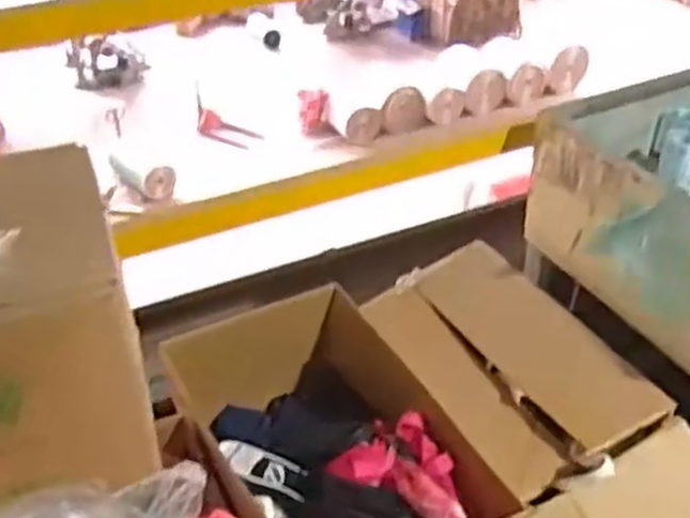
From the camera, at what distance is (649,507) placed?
115.8 centimetres

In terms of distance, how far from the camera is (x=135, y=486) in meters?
0.952

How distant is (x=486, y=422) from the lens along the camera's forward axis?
1294 mm

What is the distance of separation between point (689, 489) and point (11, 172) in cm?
97.0

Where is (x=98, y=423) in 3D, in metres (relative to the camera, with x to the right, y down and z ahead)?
(-0.273, 0.183, 0.939)

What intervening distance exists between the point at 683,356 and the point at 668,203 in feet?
0.767

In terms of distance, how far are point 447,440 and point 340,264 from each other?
121.5 cm

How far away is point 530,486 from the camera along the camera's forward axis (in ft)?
4.041

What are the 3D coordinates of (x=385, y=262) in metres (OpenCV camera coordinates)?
(0.117, 0.013, 2.420)

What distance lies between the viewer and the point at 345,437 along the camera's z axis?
1.307 m

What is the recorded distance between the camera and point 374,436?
127.7cm

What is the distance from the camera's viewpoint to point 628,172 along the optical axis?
129.4 centimetres

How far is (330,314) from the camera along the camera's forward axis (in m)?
1.408

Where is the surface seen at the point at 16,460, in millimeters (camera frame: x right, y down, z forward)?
(-344, 212, 889)

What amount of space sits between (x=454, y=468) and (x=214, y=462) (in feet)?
1.097

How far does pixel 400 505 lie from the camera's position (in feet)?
3.741
